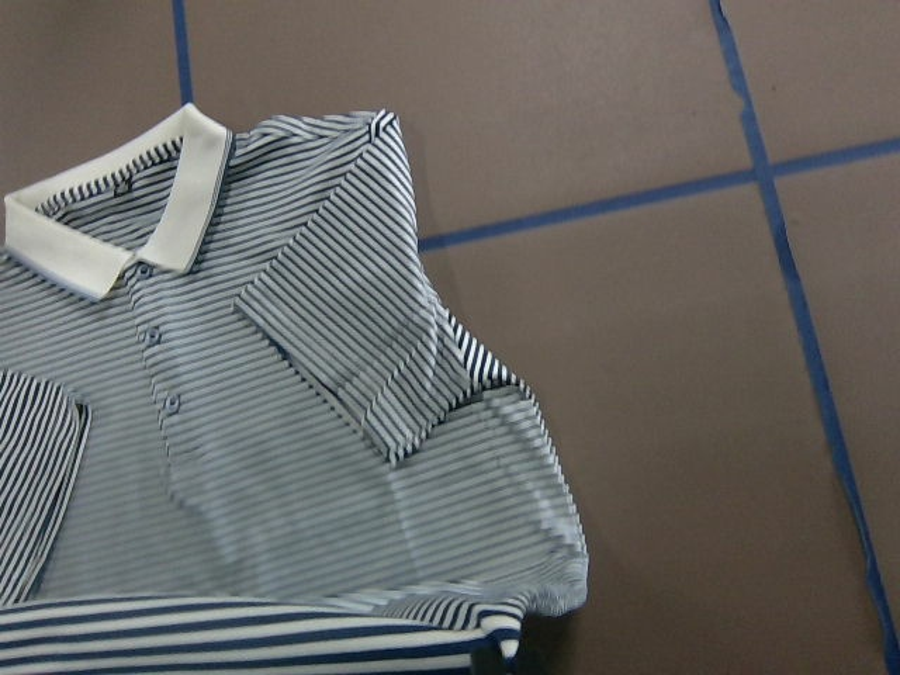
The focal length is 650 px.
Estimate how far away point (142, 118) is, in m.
0.508
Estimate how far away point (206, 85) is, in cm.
50.5
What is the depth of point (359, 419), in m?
0.431
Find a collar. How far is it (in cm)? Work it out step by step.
Pixel: (82, 263)
Opposite edges: (30, 266), (222, 169)
Apparent span = sqrt((222 - 30)^2 + (266 - 169)^2) = 215 px
True span ≈ 16.4 cm
Depth = focal length * true span / apparent span = 650 * 16.4 / 215 = 49.6 cm
